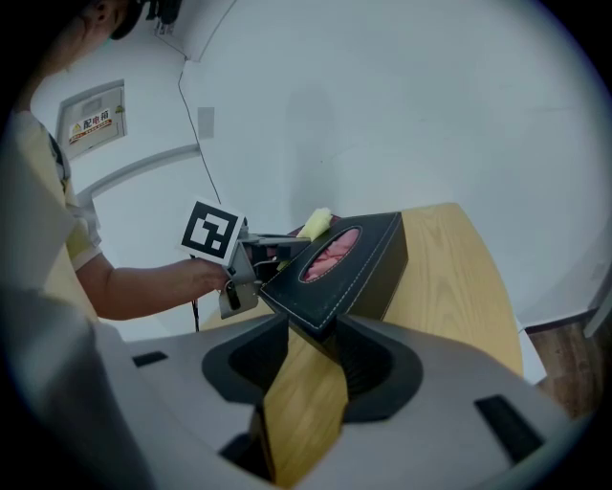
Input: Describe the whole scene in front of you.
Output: Your gripper's dark jaws point toward a light wooden table holding a black box with white stitching and an oval opening with pink material inside. A person in a pale yellow top stands at the left, holding a device with a black-and-white square marker near a soft, pale yellow item. Behind them are plain pale walls, with a panel carrying a warning label on the left.
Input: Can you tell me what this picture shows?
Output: It shows your gripper facing a black box with pink material inside its oval opening, while a person at the left holds another gripper device beside it.
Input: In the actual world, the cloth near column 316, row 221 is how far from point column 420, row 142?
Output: around 0.367m
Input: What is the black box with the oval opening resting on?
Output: A wooden table.
